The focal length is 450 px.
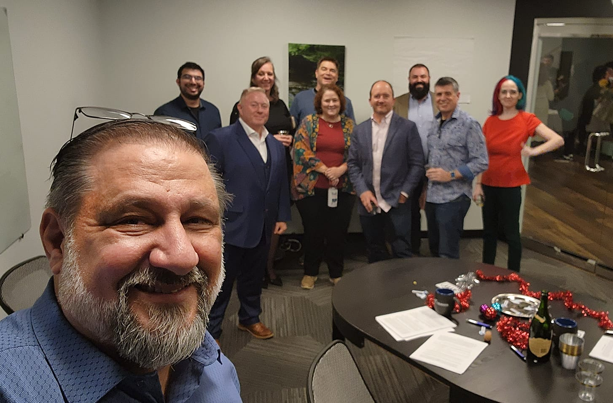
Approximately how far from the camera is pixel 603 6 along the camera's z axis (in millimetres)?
4125

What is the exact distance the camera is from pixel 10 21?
227cm

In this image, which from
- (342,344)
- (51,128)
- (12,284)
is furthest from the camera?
(51,128)

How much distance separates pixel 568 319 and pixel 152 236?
1592mm

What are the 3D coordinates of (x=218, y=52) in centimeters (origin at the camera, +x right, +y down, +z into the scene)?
(-86, -146, 439)

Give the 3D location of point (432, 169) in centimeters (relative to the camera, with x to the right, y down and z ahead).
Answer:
(92, -23, 329)

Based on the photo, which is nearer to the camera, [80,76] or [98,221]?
[98,221]

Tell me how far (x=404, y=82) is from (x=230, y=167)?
275 cm

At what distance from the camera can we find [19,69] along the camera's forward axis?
2.34 m

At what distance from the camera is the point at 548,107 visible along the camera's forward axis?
15.0 ft

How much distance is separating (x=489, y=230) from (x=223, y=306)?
7.37 ft

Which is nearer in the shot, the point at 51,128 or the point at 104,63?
the point at 51,128

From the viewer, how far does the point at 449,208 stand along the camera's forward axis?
3.29m

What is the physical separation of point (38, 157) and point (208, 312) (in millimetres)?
2316

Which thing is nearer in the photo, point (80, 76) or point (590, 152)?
point (80, 76)

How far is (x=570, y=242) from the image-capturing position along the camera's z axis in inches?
177

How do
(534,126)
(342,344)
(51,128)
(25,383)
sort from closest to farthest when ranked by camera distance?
(25,383), (342,344), (51,128), (534,126)

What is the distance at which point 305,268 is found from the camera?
3.86 meters

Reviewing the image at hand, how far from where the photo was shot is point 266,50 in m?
4.45

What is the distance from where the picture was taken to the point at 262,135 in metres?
2.77

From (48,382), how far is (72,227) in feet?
0.72

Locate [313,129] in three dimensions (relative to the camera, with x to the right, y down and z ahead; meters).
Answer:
(0.05, -0.56, 3.47)

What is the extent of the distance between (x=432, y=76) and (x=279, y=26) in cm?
168
